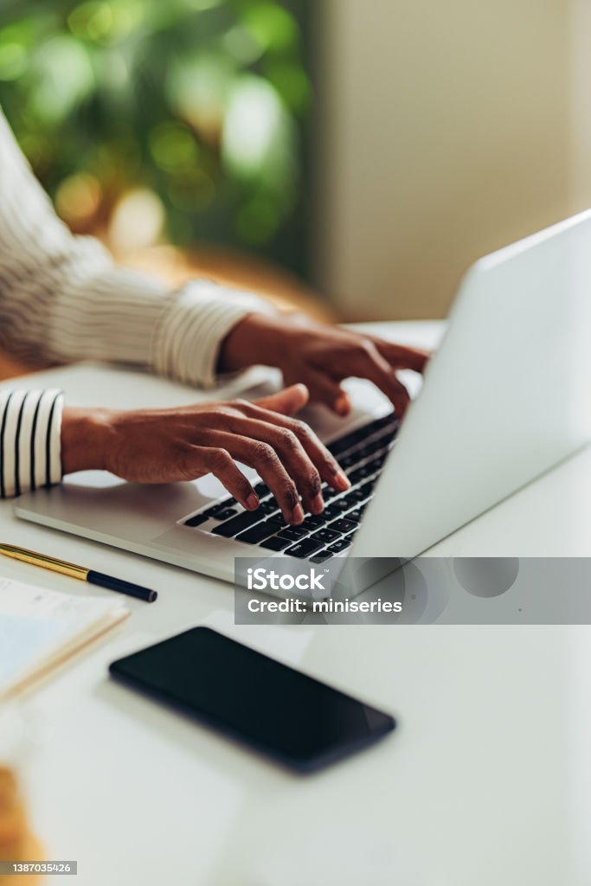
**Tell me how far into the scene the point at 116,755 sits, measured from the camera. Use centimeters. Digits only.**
76.3

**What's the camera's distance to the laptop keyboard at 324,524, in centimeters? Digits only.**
96.3

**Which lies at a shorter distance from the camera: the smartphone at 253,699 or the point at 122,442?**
smartphone at 253,699

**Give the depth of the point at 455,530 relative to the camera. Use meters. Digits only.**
0.987

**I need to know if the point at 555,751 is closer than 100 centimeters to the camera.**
Yes

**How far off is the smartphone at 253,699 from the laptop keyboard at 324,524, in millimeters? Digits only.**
198

